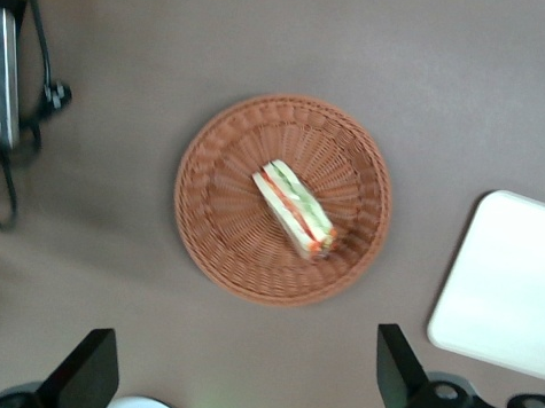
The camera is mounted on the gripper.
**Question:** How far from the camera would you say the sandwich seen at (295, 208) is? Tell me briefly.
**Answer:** The camera is 56.1 cm from the sandwich seen at (295, 208).

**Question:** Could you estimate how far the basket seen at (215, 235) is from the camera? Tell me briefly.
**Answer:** 65.5 cm from the camera.

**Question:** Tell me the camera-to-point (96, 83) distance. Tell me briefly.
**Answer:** The depth is 62.9 cm.

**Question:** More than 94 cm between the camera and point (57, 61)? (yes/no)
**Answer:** no

